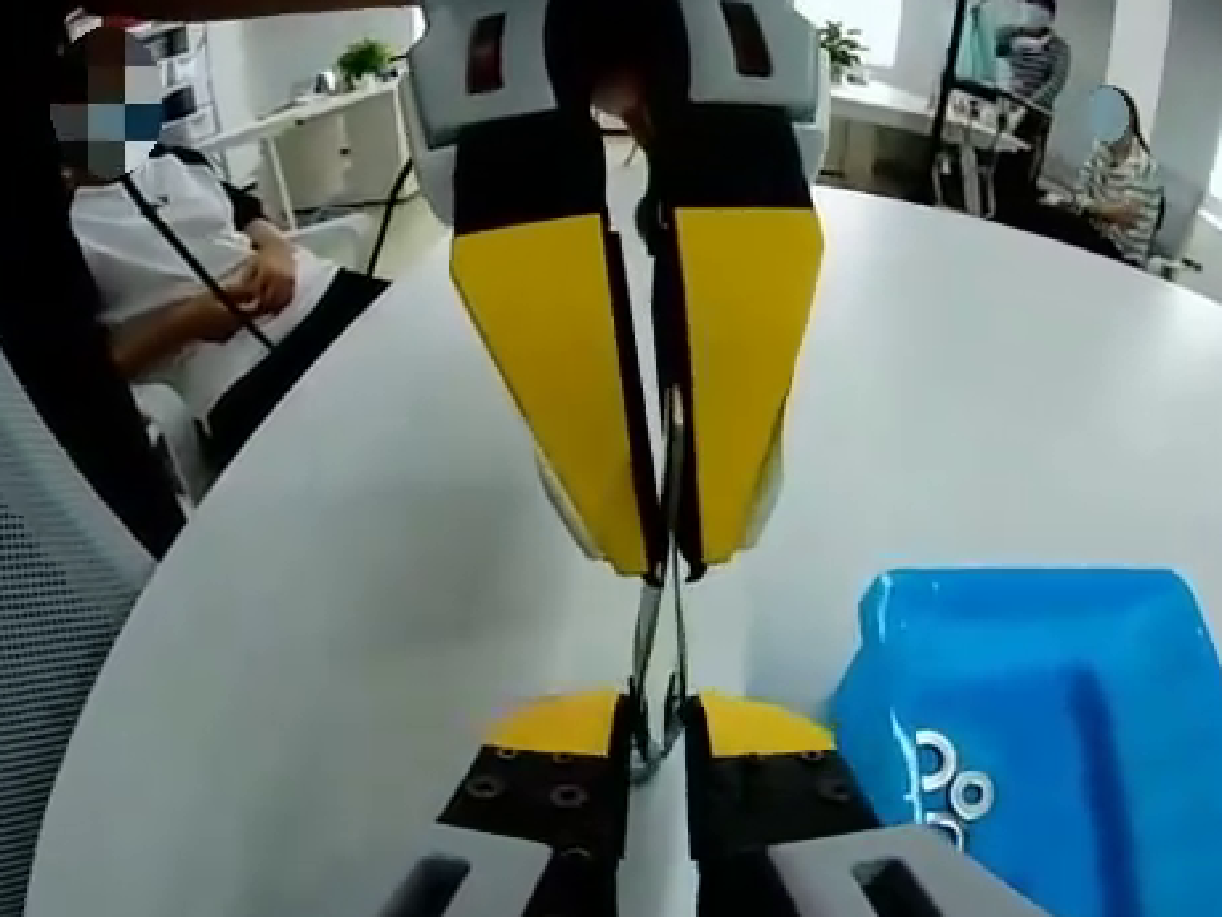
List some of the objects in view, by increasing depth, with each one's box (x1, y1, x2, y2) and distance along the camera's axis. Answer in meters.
- metal washer: [948, 768, 996, 824]; 0.123 m
- white desk: [831, 80, 1028, 215]; 1.673 m
- green potted plant: [818, 21, 866, 82]; 2.251 m
- white desk: [191, 80, 401, 223]; 2.446 m
- green potted plant: [335, 37, 398, 88]; 2.504 m

